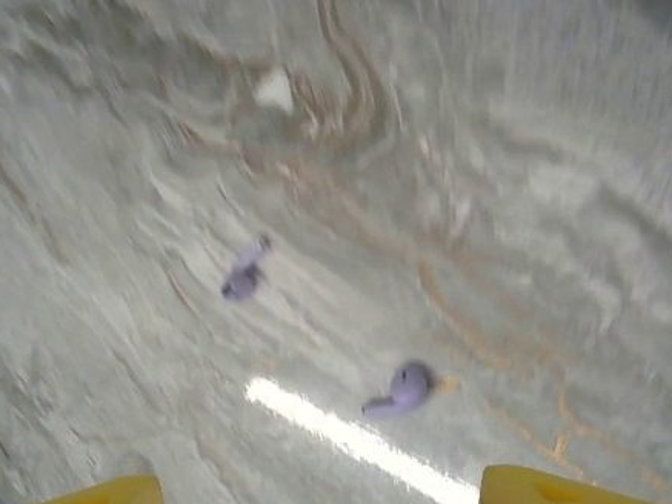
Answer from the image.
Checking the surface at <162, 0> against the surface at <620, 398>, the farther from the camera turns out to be the surface at <162, 0>.
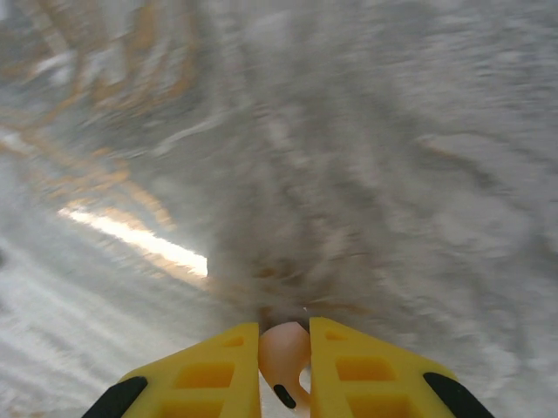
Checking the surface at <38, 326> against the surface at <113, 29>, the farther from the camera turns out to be the surface at <38, 326>.
